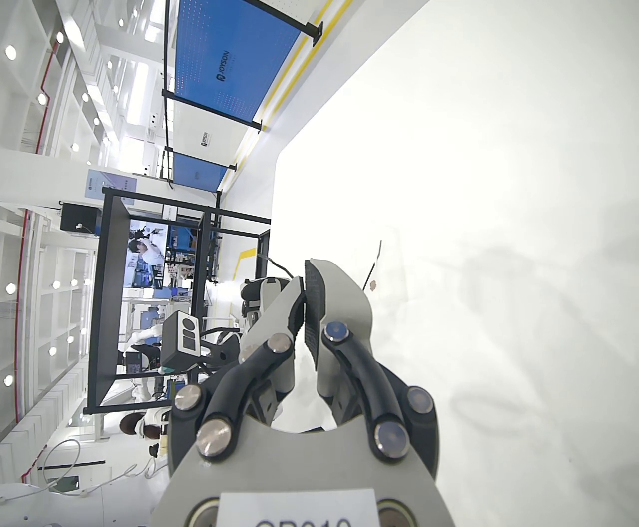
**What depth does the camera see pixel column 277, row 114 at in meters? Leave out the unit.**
2.93

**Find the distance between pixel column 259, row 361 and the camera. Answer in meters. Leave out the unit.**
0.08

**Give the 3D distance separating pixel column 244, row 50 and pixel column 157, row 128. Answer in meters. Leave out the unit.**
2.73

